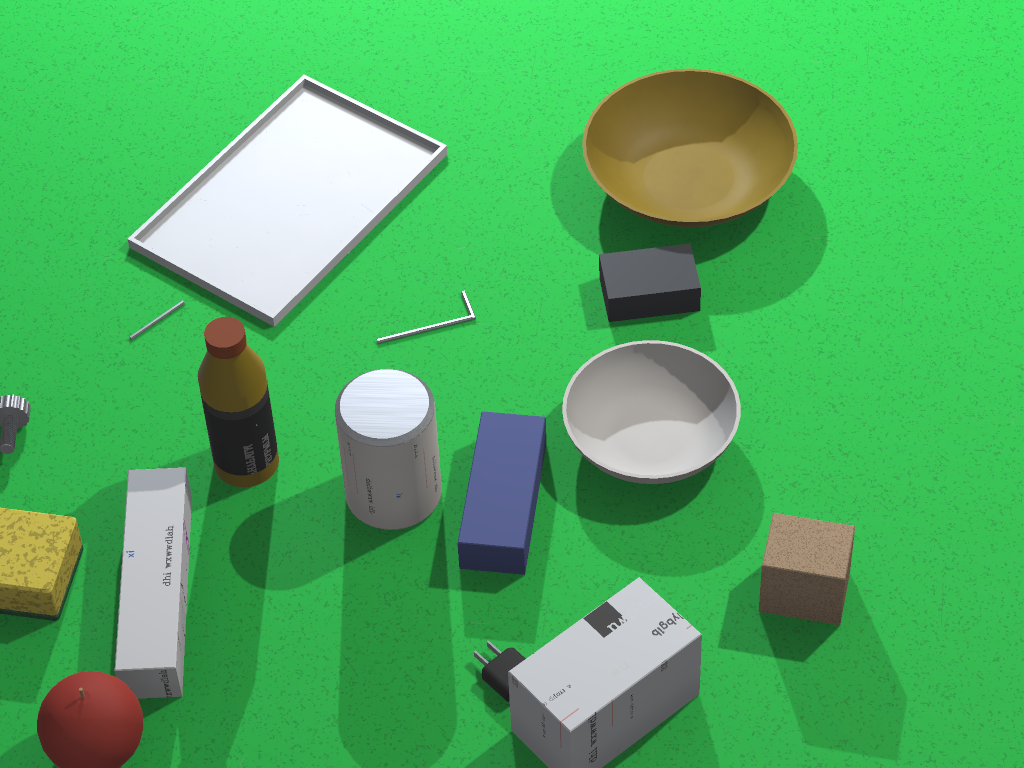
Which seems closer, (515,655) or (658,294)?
(515,655)

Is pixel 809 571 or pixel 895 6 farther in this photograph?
pixel 895 6

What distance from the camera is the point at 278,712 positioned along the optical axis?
196.8 centimetres

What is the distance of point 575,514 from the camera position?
207.4cm

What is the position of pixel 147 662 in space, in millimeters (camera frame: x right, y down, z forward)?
(-261, 200, 1953)

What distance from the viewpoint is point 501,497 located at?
2044 mm

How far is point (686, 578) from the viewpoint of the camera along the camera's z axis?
2033 millimetres

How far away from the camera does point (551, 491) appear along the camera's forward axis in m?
2.089

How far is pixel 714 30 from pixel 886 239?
11.27 inches

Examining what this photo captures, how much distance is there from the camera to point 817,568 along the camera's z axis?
1963 mm

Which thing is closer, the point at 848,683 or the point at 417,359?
the point at 848,683

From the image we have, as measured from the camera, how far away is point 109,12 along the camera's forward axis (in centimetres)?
245.0

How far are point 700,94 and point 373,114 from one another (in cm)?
28.1

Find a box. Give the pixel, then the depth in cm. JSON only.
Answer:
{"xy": [806, 568], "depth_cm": 196.3}

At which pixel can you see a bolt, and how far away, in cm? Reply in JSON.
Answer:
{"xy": [12, 420], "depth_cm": 212.5}

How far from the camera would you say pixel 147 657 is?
1.955 meters

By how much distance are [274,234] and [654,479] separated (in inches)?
16.61

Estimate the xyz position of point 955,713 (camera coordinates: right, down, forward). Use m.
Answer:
(0.318, 0.236, 1.950)

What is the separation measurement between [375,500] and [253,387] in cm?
12.5
